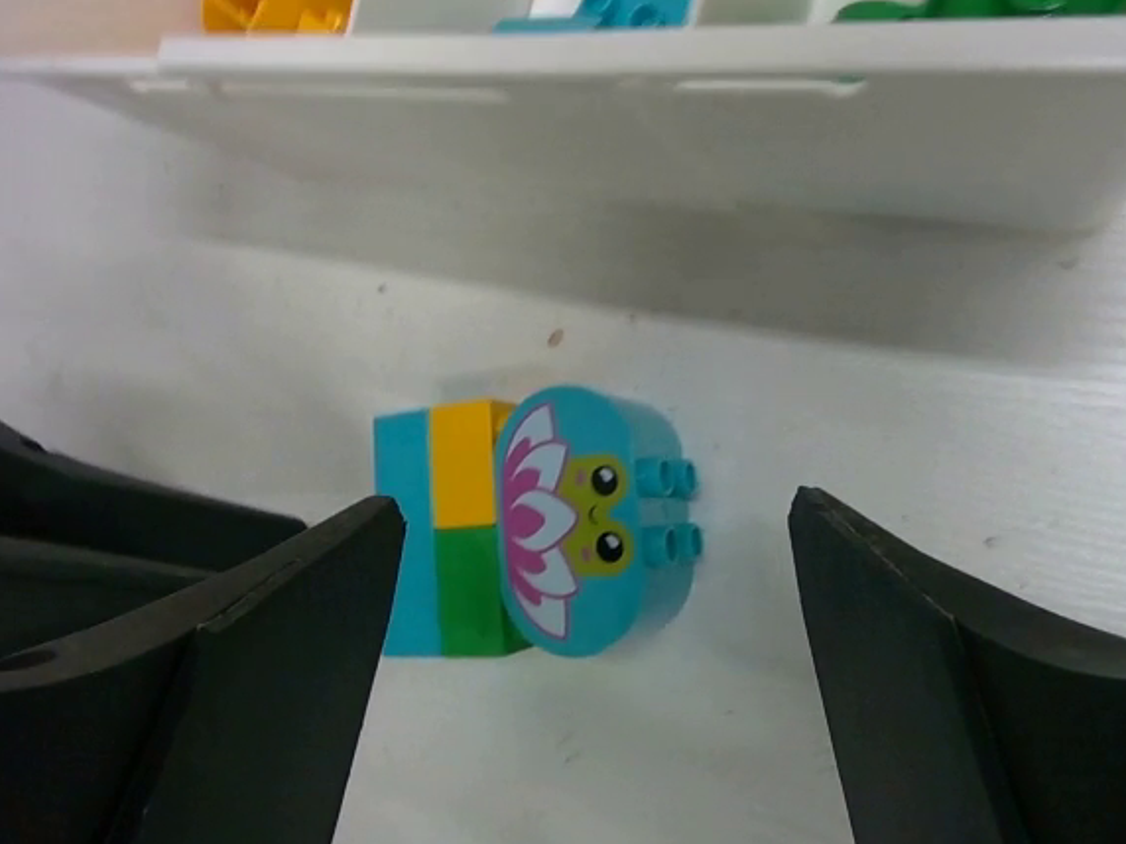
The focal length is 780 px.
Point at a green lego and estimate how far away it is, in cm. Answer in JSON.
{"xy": [475, 624], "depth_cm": 19.1}
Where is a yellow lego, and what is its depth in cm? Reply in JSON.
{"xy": [463, 427], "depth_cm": 19.8}
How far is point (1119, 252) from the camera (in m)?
0.17
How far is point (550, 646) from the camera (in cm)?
18.1
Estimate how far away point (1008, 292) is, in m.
0.17
